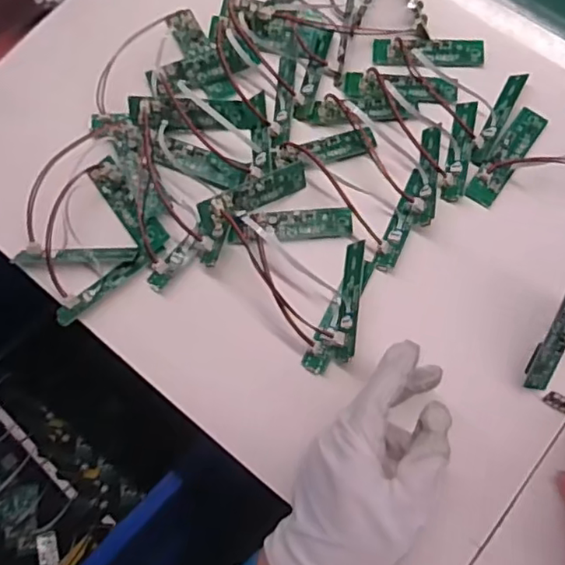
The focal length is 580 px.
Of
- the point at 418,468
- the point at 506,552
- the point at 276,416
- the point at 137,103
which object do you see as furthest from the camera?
the point at 137,103

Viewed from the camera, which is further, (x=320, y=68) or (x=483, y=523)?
(x=320, y=68)

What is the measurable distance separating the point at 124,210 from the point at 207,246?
72 millimetres

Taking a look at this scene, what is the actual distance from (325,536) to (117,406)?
1.946ft

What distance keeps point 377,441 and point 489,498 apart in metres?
0.098

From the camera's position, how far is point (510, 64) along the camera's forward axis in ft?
1.431

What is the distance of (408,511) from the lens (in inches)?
11.45

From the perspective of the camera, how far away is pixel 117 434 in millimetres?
828

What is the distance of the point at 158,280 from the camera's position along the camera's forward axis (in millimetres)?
409

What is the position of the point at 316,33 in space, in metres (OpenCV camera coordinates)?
(0.029, -0.198, 0.460)

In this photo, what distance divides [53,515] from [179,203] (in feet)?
1.886

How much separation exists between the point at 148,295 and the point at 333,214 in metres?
0.139

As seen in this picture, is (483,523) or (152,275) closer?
(483,523)

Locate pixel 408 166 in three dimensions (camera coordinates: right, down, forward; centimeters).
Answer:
(9.5, -8.5, 42.0)

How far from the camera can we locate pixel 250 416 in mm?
383

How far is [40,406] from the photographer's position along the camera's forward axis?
857 millimetres

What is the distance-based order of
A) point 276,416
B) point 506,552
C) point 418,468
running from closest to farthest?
point 418,468, point 506,552, point 276,416

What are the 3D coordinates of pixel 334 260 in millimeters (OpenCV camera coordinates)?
(38, -16, 403)

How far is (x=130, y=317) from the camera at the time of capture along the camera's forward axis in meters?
0.402

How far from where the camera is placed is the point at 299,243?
408 mm

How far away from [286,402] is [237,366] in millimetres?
41

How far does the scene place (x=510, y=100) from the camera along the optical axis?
16.61 inches

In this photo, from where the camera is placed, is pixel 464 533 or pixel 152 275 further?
pixel 152 275
